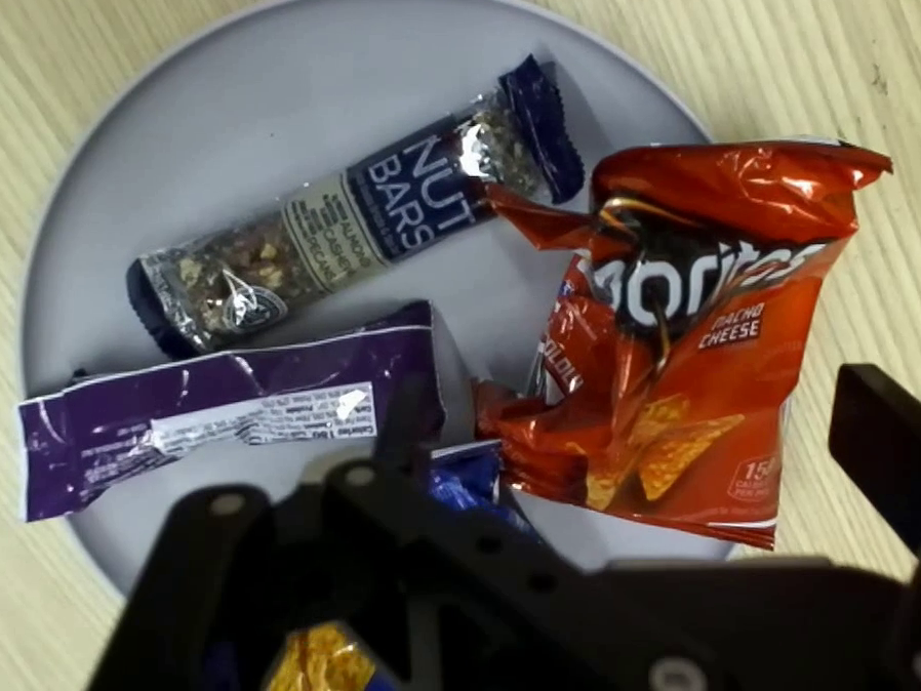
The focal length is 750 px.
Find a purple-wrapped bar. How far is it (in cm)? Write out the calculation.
Location: (112, 428)
Endpoints: (24, 452), (434, 368)
Apparent size = √((434 − 24)² + (452 − 368)²) = 419 px
Real size ≈ 14.3 cm
Depth = focal length × real size / apparent size = 750 × 14.3 / 419 = 25.6 cm
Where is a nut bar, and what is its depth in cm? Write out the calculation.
Location: (222, 284)
Endpoints: (150, 333), (563, 120)
Apparent size = √((563 − 150)² + (333 − 120)²) = 465 px
Real size ≈ 15.7 cm
Depth = focal length × real size / apparent size = 750 × 15.7 / 465 = 25.3 cm
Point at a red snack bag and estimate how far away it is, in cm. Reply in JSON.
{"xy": [710, 238], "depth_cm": 18.5}
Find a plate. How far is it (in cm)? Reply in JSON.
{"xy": [331, 69], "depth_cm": 24.6}
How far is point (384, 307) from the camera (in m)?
0.265
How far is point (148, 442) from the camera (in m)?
0.241
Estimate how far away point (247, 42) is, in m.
0.242
